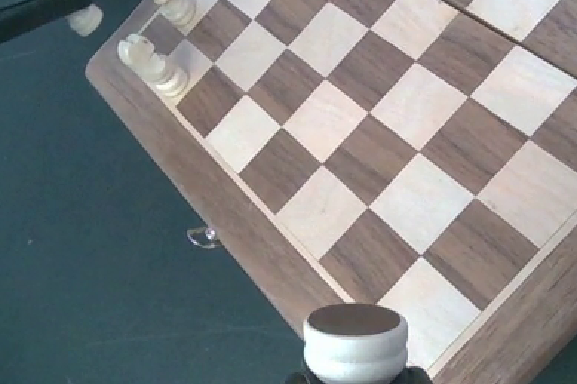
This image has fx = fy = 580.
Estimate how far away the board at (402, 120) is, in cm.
23.9
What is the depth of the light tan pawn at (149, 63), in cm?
28.3
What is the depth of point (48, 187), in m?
0.353
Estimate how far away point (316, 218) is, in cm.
24.1
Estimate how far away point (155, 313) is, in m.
0.288
